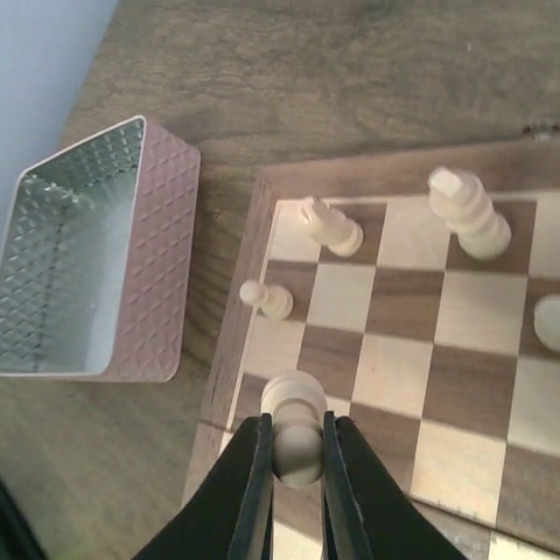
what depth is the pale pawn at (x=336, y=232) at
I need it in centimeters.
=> 19.4 centimeters.
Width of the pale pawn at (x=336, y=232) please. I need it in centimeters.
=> 1.6 centimeters.
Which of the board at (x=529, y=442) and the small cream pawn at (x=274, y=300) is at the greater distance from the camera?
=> The small cream pawn.
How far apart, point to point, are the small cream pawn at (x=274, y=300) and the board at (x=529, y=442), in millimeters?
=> 117 millimeters.
